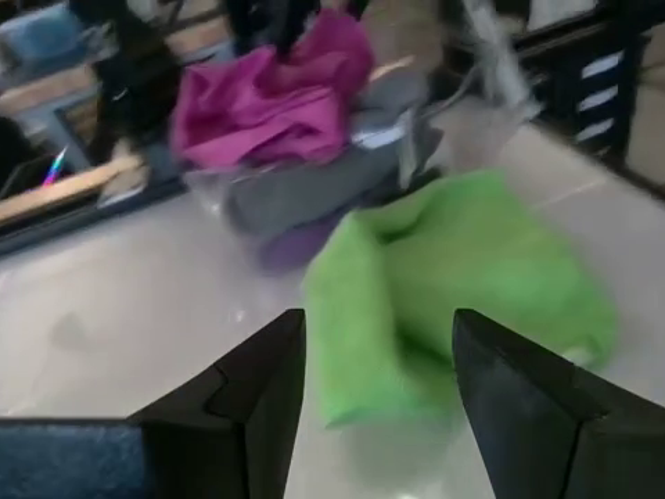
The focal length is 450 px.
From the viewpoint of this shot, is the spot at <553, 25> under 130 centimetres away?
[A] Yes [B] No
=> A
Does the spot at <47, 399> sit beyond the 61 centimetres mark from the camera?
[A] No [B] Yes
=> A
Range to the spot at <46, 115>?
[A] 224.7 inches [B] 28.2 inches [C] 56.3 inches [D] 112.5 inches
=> C
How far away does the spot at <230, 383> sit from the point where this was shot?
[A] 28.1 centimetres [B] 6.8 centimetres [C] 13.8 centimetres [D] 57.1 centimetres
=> B
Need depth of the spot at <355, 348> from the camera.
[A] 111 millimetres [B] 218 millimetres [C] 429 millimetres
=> B
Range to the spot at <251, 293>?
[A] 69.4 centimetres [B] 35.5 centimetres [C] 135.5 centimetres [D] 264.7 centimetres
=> B
